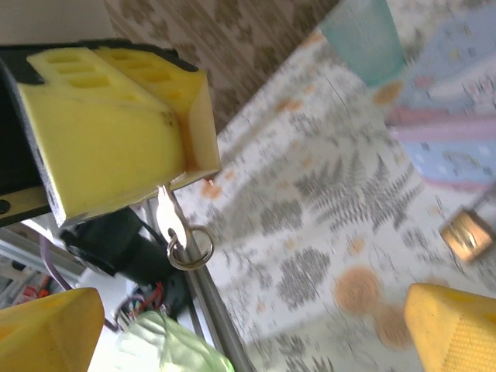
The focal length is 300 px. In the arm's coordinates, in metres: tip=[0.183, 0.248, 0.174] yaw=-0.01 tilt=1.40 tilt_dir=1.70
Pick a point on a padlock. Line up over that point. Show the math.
Padlock: at (467, 234)
Where the gripper would land: (254, 301)
Error right in the picture ≈ 0.072 m
Error up in the picture ≈ 0.086 m
Picture right, in the arm's axes = (cos(yaw), sin(yaw)) = (cos(-0.01), sin(-0.01)) = (1.000, -0.010)
Picture up, in the arm's axes = (-sin(yaw), cos(yaw)) = (0.010, 1.000)
Move = error right × picture right + error up × picture up = 0.072 × (1.000, -0.010) + 0.086 × (0.010, 1.000) = (0.073, 0.085) m
New position = tip + move = (0.183, 0.248) + (0.073, 0.085) = (0.256, 0.333) m
Distance to move = √(0.073² + 0.085²) = 0.112 m
Lined up already (within 0.02 m)? 0.112 ≥ 0.02, so no
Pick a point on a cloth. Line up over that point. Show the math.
Cloth: at (310, 194)
Where the gripper would land: (254, 301)
Error right in the picture ≈ -0.034 m (measured parallel to the ground, though from here the point appears right of the landing spot)
Error up in the picture ≈ 0.225 m
Picture right, in the arm's axes = (cos(yaw), sin(yaw)) = (cos(-0.01), sin(-0.01)) = (1.000, -0.010)
Picture up, in the arm's axes = (-sin(yaw), cos(yaw)) = (0.010, 1.000)
Move = error right × picture right + error up × picture up = -0.034 × (1.000, -0.010) + 0.225 × (0.010, 1.000) = (-0.032, 0.225) m
New position = tip + move = (0.183, 0.248) + (-0.032, 0.225) = (0.151, 0.473) m
Distance to move = √((-0.032)² + 0.225²) = 0.227 m
Lined up already (within 0.02 m)? 0.227 ≥ 0.02, so no
